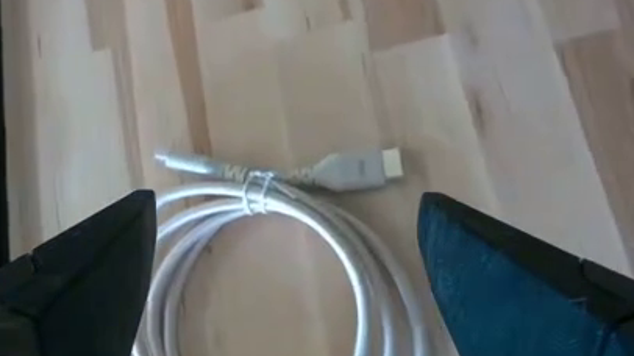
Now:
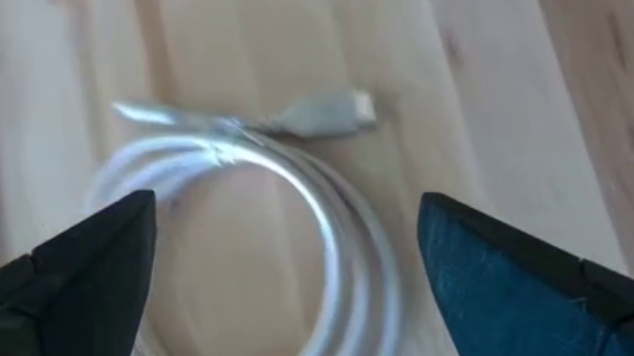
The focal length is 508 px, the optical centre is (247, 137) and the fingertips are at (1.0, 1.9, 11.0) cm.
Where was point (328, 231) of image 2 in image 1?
[356, 282]
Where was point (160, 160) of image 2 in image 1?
[193, 207]
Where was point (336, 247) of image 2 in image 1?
[363, 297]
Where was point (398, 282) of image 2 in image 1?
[422, 330]
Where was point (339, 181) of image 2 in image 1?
[368, 235]
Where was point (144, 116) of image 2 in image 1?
[180, 165]
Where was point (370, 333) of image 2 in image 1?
out of view
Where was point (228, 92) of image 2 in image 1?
[263, 145]
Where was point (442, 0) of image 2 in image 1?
[468, 63]
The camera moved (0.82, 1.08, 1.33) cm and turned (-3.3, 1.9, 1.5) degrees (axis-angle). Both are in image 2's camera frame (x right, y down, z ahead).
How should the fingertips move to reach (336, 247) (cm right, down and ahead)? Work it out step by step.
Same point in image 1: (363, 297)
Lens distortion: small, but the parallax is too slight for a reliable depth
Estimated depth ~ 21.6 cm
Right of the camera = (x - centre x) * depth / focal length = (336 - 247) * 21.6 / 508 = 3.8 cm
Down from the camera = (y - centre y) * depth / focal length = (247 - 137) * 21.6 / 508 = 4.7 cm
From the fingertips = (right, down, depth) - fingertips = (3.8, 4.7, 21.6) - (1.0, 1.9, 11.0) = (2.8, 2.8, 10.6) cm
If I closed now, would that point be between the fingertips? no
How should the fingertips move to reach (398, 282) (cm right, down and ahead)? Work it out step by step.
Same point in image 1: (422, 330)
Lens distortion: small
Without the rotation = (422, 330) rotated by (3.3, -1.9, -1.5) degrees = (405, 291)
Parallax in y = 291 - 282 = 9 px, too small to triangulate
Estimated depth ~ 22.3 cm
Right of the camera = (x - centre x) * depth / focal length = (398 - 247) * 22.3 / 508 = 6.6 cm
Down from the camera = (y - centre y) * depth / focal length = (282 - 137) * 22.3 / 508 = 6.4 cm
From the fingertips = (right, down, depth) - fingertips = (6.6, 6.4, 22.3) - (1.0, 1.9, 11.0) = (5.6, 4.5, 11.3) cm
If I closed now, would that point be between the fingertips? no
